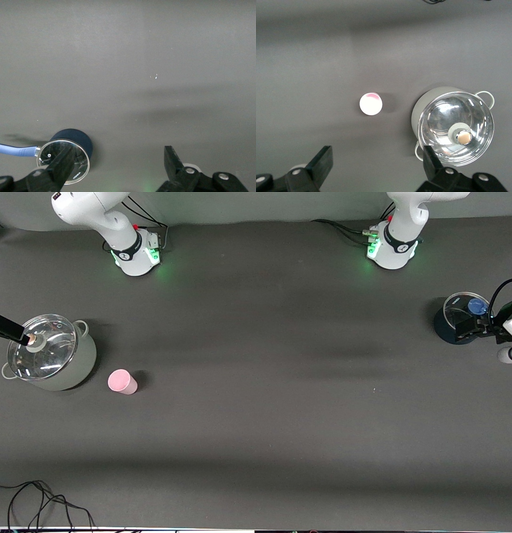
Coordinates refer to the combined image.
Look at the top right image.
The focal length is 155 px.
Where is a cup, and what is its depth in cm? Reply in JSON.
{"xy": [370, 104], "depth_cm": 52.0}
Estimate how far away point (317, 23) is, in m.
0.56
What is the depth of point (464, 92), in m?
0.47
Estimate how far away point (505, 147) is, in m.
0.63
